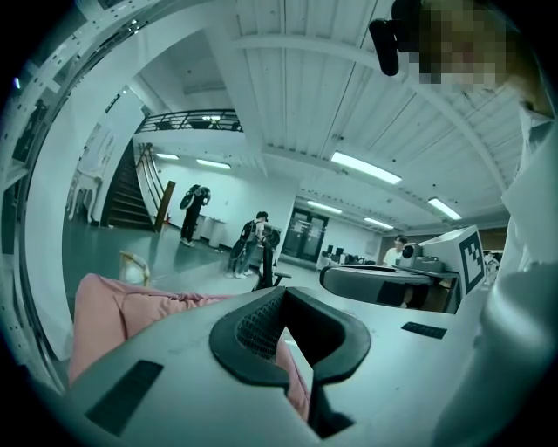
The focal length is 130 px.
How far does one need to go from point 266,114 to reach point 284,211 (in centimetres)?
245.0

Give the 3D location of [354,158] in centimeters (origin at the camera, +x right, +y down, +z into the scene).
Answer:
(106.5, -96.6, 171.0)

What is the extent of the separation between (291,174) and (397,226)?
423.7cm

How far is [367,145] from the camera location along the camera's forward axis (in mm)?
1787

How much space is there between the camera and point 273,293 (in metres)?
0.098

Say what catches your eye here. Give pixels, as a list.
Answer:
- pink armchair (113, 305)

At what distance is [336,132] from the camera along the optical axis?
70.83 inches

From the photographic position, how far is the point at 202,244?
307.5 cm

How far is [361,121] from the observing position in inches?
56.18

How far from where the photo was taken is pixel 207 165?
12.357 ft

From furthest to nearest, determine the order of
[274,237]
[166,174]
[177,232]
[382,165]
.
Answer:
[166,174], [177,232], [382,165], [274,237]

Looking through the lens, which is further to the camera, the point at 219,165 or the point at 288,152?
the point at 219,165

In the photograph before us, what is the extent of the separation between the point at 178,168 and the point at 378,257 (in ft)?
26.242

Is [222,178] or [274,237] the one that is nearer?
[274,237]

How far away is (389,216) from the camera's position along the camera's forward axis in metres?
3.916

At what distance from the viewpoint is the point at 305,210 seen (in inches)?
190.05

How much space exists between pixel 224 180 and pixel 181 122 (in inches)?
92.67

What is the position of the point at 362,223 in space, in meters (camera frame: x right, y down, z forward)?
(2.926, -0.006, 4.440)
